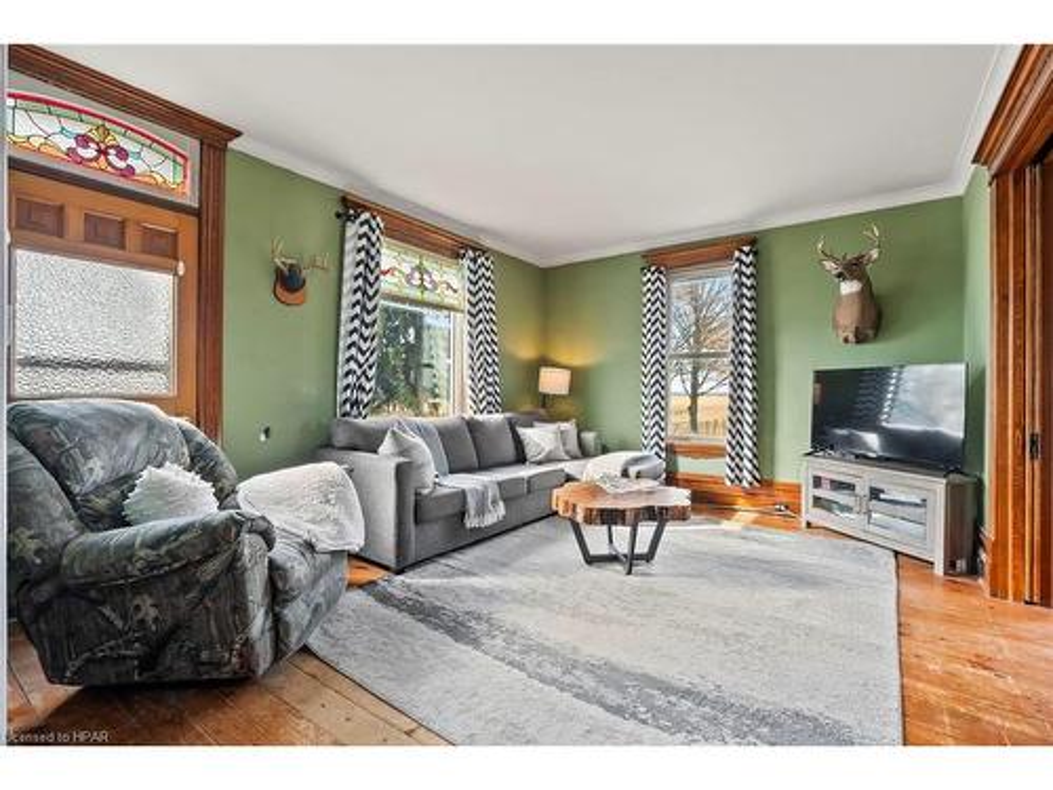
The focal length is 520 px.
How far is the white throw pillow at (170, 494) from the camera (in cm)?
195.8
